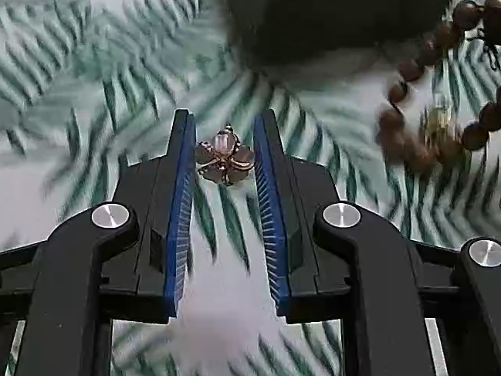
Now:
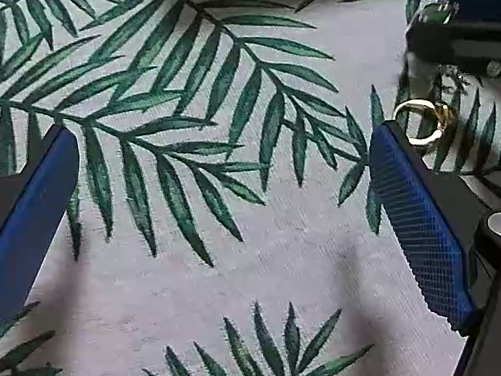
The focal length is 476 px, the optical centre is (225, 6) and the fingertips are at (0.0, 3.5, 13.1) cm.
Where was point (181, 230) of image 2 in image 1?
[269, 255]
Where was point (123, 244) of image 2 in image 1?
[225, 265]
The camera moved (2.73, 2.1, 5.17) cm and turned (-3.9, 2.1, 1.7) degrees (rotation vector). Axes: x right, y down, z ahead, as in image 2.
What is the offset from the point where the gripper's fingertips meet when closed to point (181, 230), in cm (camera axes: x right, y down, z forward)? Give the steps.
Match in image 1: (269, 255)
Lens distortion: too large to triangulate
Estimated depth ≈ 13.4 cm
Right of the camera ≈ -1.3 cm
Down from the camera ≈ 6.9 cm
From the fingertips = (right, down, depth) - fingertips = (-1.3, 6.9, 13.4) - (0.0, 3.5, 13.1) = (-1.3, 3.4, 0.3) cm
Between the fingers? no
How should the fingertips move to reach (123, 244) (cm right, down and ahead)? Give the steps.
Match in image 1: (225, 265)
Lens distortion: too large to triangulate
Estimated depth ≈ 12.9 cm
Right of the camera ≈ -3.1 cm
Down from the camera ≈ 7.2 cm
From the fingertips = (right, down, depth) - fingertips = (-3.1, 7.2, 12.9) - (0.0, 3.5, 13.1) = (-3.1, 3.7, -0.2) cm
Between the fingers? no
